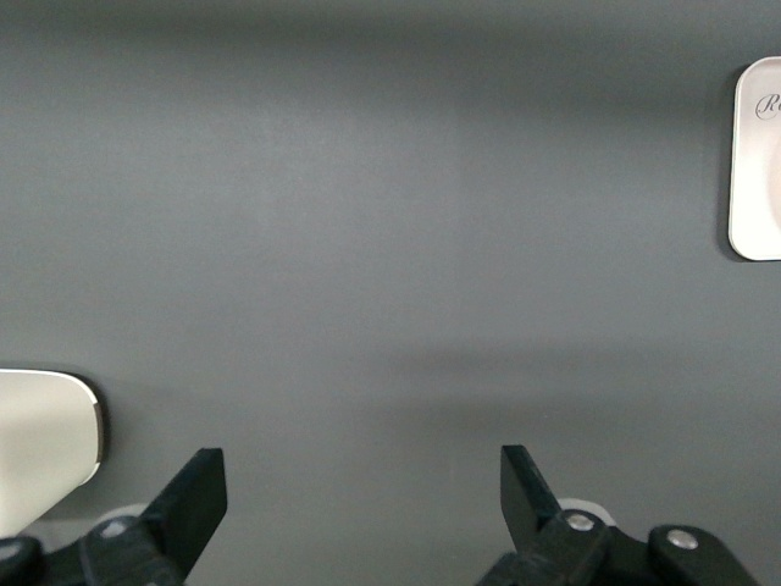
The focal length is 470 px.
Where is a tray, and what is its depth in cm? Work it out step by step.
Pixel: (757, 159)
Edge pixels: (754, 62), (754, 260)
Apparent size = 260 - 62 = 198 px
True size ≈ 21.7 cm
Distance from the camera = focal length × true size / apparent size = 470 × 21.7 / 198 = 51.5 cm
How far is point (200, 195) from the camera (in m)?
0.515
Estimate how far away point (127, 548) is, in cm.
9.9
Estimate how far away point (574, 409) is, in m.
0.558
